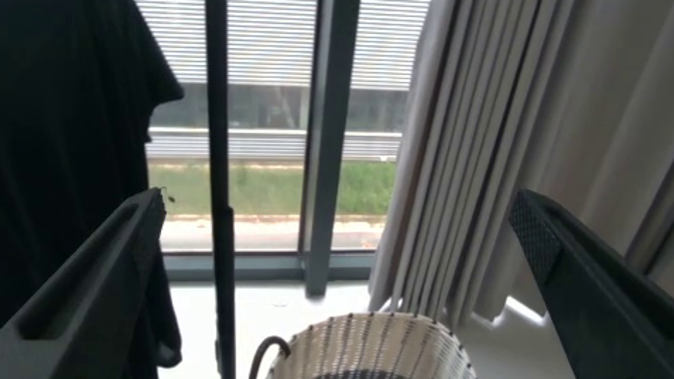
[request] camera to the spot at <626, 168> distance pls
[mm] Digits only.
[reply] 1362
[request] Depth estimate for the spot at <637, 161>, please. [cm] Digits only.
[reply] 135.6
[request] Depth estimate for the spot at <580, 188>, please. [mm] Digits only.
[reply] 1418
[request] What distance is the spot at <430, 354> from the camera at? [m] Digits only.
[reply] 0.855
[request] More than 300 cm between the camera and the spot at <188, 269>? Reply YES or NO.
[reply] NO
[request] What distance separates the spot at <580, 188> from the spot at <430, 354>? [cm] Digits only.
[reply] 84.2
